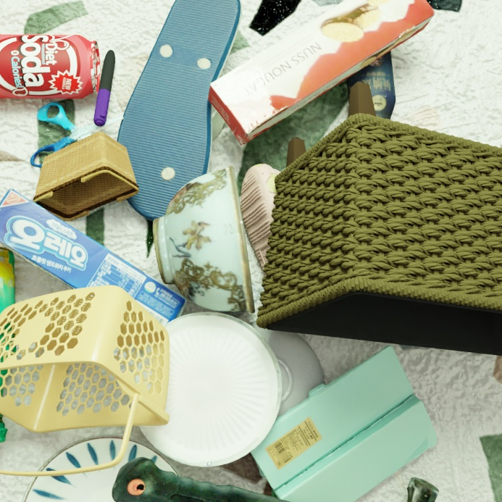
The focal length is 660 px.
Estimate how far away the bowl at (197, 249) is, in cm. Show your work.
Edge pixels: (206, 173), (225, 312)
Physical size ≈ 15.1 cm
Apparent size = √((225 - 206)² + (312 - 173)²) = 140 px
Distance = focal length · physical size / apparent size = 660 · 15.1 / 140 = 71.2 cm
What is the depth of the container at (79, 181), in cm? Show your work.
Edge pixels: (33, 199), (130, 160)
Physical size ≈ 11.9 cm
Apparent size = √((130 - 33)² + (199 - 160)²) = 105 px
Distance = focal length · physical size / apparent size = 660 · 11.9 / 105 = 74.8 cm
